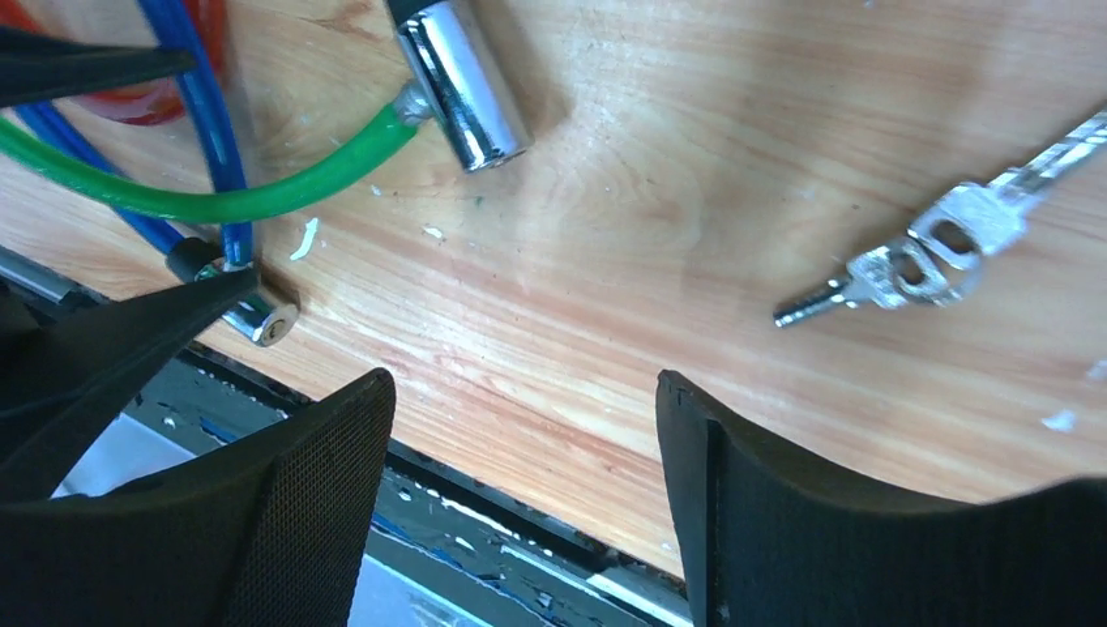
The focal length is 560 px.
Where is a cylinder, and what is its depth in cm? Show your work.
Pixel: (454, 68)
Opposite edges: (424, 92), (493, 59)
Span in the image = sqrt((493 - 424)**2 + (92 - 59)**2) = 76 px
True span ~ 2.0 cm
Depth = focal length * true span / span in the image = 560 * 2.0 / 76 = 14.7 cm
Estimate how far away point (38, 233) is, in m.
0.355
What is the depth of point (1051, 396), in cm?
13.8
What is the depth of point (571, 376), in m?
0.210
